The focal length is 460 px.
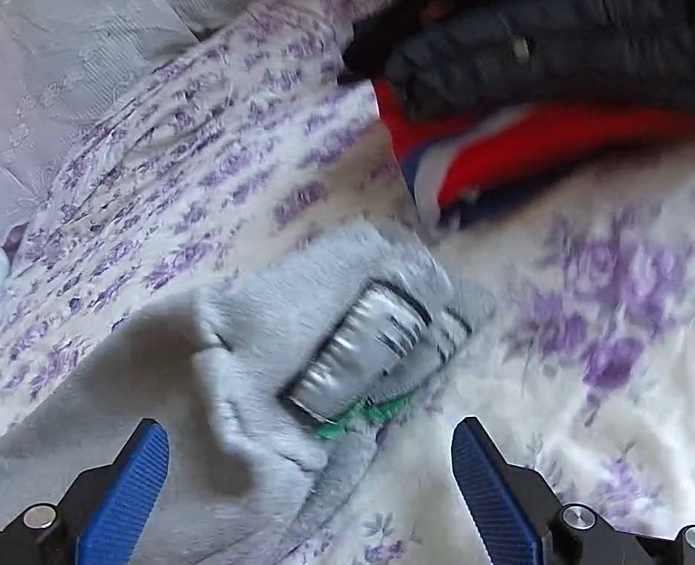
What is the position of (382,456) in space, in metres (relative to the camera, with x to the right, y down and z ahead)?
(0.012, 0.055, 0.140)

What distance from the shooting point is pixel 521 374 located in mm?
133

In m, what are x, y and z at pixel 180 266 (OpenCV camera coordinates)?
(-0.129, -0.014, 0.340)

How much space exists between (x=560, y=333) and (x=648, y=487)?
2.28 inches

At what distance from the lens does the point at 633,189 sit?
0.518 feet

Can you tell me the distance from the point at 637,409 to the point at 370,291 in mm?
87

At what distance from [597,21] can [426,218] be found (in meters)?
0.12

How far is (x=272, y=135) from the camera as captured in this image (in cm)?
48.6

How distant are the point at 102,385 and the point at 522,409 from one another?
18.0 centimetres

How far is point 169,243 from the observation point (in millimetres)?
396

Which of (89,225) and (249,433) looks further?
(89,225)

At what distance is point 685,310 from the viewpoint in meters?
0.11

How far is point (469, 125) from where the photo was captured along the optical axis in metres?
0.23

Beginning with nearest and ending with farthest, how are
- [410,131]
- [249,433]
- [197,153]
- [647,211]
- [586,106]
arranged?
[249,433]
[647,211]
[586,106]
[410,131]
[197,153]

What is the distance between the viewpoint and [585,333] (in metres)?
0.13

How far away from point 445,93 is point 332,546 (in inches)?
9.07

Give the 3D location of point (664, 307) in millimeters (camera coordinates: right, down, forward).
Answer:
(100, 6, 119)

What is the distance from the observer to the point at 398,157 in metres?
0.26

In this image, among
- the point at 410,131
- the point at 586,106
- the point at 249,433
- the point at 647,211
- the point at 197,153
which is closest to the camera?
the point at 249,433

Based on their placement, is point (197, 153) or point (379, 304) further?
point (197, 153)

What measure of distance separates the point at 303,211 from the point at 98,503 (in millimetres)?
248

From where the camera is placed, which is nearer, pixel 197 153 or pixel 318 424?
pixel 318 424

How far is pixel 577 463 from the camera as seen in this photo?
0.10m
